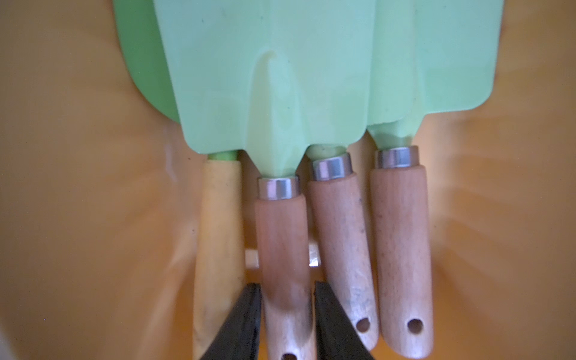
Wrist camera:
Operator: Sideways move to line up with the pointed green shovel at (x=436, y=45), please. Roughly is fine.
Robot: Centering the tool tip on the pointed green shovel at (x=436, y=45) calls for a sideways translation of 6 centimeters to the right.
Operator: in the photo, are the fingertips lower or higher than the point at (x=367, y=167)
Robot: In the photo, the fingertips appear lower than the point at (x=367, y=167).
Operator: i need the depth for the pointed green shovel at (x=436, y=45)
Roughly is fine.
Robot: The distance between the lens and the pointed green shovel at (x=436, y=45) is 8 centimeters.
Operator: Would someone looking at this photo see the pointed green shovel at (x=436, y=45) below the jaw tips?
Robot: No.
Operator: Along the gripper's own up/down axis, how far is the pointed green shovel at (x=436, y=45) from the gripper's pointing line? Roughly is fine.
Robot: In the gripper frame, the vertical correction needed to align with the pointed green shovel at (x=436, y=45) is 10 centimeters up.
